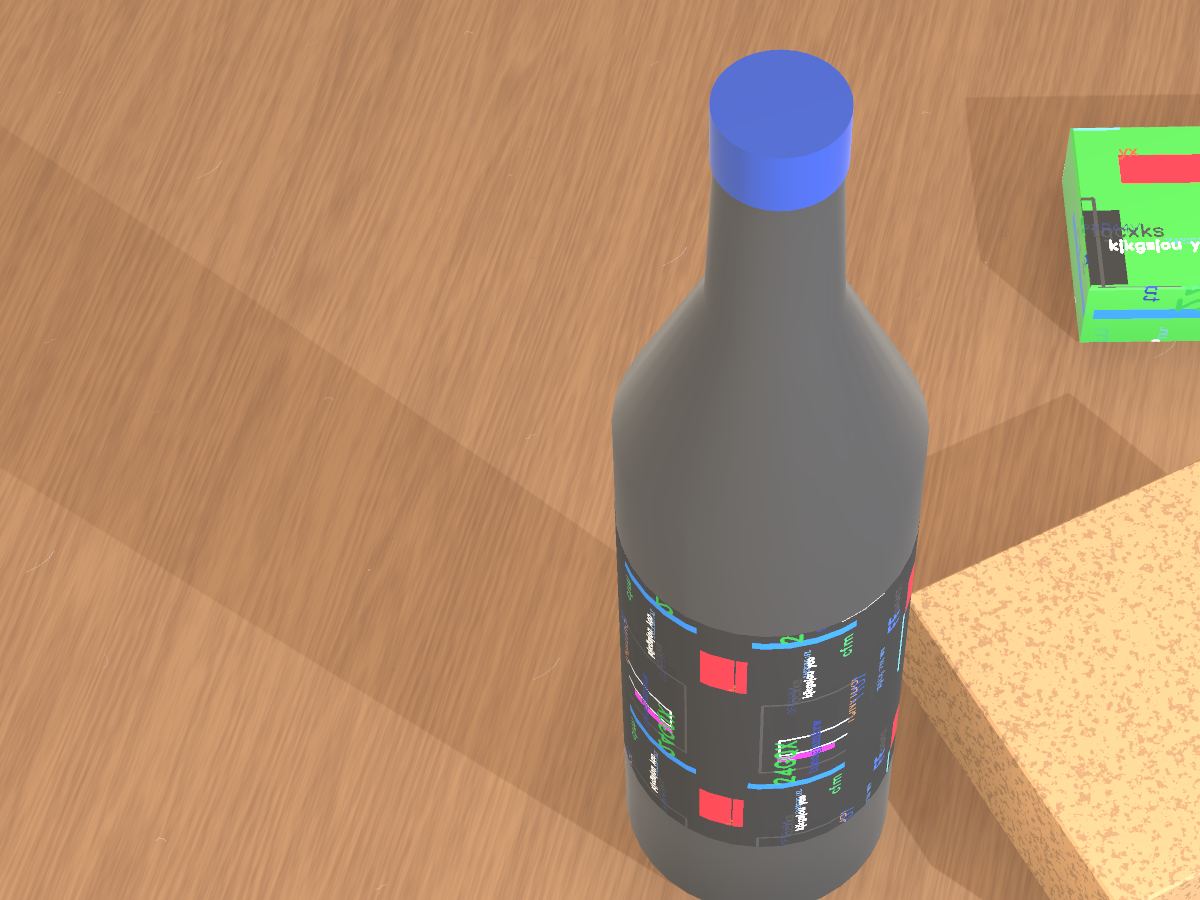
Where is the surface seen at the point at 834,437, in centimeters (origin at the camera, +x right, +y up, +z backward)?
(5.3, 0.3, -67.9)

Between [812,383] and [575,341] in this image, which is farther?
[575,341]

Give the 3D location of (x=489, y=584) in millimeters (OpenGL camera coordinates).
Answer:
(-34, -41, -910)

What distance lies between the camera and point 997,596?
2.800 feet

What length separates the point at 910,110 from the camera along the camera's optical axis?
1.014m

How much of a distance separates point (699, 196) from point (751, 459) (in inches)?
12.91

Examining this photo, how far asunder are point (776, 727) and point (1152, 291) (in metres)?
0.248

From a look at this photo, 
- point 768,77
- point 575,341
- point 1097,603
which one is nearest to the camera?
point 768,77

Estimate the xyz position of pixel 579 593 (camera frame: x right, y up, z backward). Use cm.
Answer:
(-0.6, -4.4, -90.7)

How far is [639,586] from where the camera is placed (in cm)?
73.6

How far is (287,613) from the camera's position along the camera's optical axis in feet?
2.972

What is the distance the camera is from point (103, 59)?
1.037 metres

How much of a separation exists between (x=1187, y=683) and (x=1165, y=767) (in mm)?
28

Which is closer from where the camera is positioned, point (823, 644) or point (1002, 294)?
point (823, 644)

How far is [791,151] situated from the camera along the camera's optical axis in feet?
2.008

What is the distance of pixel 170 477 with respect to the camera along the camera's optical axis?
3.070 ft

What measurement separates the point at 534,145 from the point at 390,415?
12.0 cm

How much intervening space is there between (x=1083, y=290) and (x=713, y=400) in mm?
301

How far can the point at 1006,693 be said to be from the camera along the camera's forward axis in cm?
83.5

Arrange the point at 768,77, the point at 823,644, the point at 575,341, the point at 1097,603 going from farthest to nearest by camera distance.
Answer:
the point at 575,341 > the point at 1097,603 > the point at 823,644 > the point at 768,77

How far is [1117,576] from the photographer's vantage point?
0.856m

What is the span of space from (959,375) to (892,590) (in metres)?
0.230
